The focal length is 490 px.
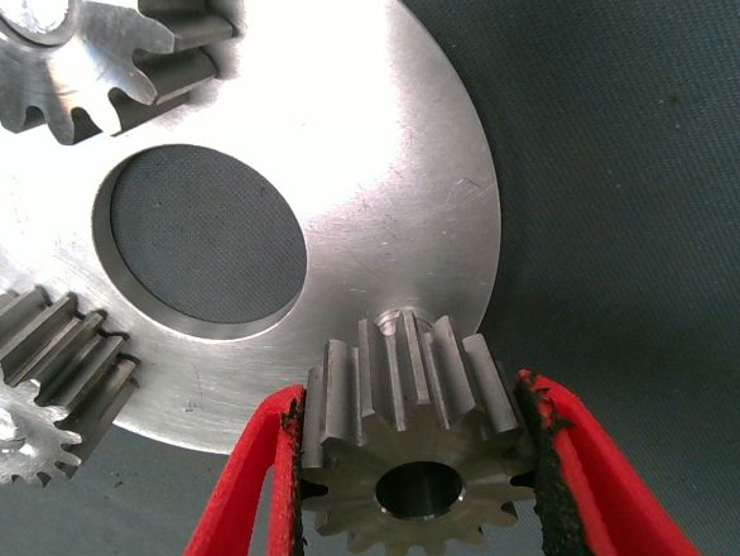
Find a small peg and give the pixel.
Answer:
(397, 324)

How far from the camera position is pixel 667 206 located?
11.0 cm

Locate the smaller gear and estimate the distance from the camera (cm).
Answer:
(412, 454), 8.1 cm

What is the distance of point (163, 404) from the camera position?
0.137 m

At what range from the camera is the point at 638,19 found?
92 mm

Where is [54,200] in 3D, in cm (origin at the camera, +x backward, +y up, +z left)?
(-10.9, 1.8, 7.2)

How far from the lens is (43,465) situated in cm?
11.3

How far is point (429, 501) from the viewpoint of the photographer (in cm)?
9.0

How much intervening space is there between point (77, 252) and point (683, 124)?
140 millimetres

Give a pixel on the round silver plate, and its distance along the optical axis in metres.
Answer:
(378, 157), 0.100 metres

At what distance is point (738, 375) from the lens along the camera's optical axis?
132 mm

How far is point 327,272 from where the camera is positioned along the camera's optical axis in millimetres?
115

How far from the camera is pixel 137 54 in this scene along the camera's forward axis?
74 mm

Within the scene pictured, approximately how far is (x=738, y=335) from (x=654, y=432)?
0.037 m

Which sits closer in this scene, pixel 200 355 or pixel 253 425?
pixel 253 425

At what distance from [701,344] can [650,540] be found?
85 millimetres

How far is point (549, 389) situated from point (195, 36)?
3.28 inches

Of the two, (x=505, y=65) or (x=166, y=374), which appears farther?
(x=166, y=374)

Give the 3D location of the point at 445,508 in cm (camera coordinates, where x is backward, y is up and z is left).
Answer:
(-8.9, -4.2, -1.4)

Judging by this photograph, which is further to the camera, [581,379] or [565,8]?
[581,379]
